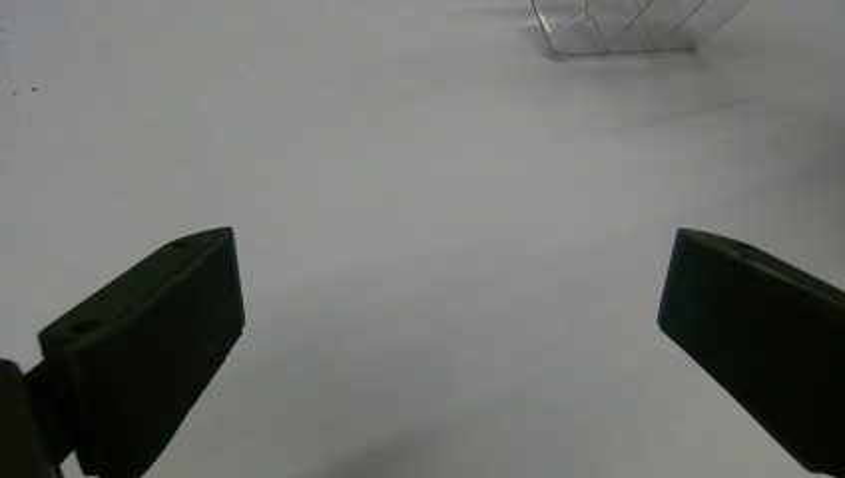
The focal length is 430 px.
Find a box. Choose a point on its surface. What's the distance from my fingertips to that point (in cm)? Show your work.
Where the fingertips would meet: at (461, 246), depth ≈ 11.2 cm
Box: at (624, 24), depth ≈ 28.6 cm
Ahead = object depth − fingertip depth = 28.6 − 11.2 = 17.4 cm
Right of the fingertips ≈ 12.5 cm
Down from the fingertips ≈ -14.5 cm
Total distance = √(ahead² + right² + down²) = √(17.4² + 12.5² + (-14.5)²) = 25.9 cm
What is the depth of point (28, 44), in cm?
24.4
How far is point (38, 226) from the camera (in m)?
0.174
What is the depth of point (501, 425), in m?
0.147
